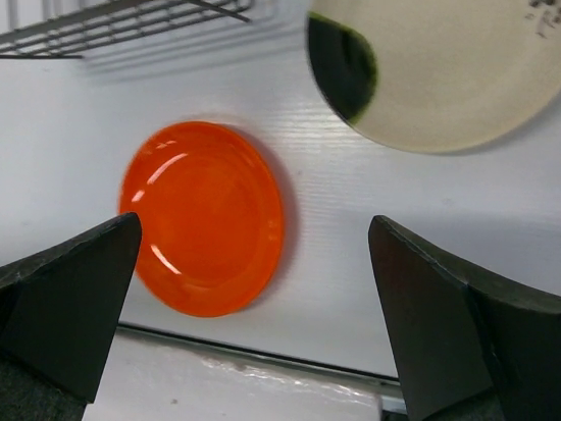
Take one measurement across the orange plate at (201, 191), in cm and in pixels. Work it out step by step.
Actual span ≈ 15.0 cm
Edges: (178, 123), (229, 312)
Apparent span = √((229 - 178)² + (312 - 123)²) = 196 px
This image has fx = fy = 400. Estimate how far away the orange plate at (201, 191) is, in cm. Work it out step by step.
Depth = focal length × actual span / apparent span = 400 × 15.0 / 196 = 30.6 cm
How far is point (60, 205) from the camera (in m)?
0.395
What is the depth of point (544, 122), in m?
0.224
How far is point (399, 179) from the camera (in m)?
0.259
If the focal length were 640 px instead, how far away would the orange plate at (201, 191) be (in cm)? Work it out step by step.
Depth = focal length × actual span / apparent span = 640 × 15.0 / 196 = 49.0 cm
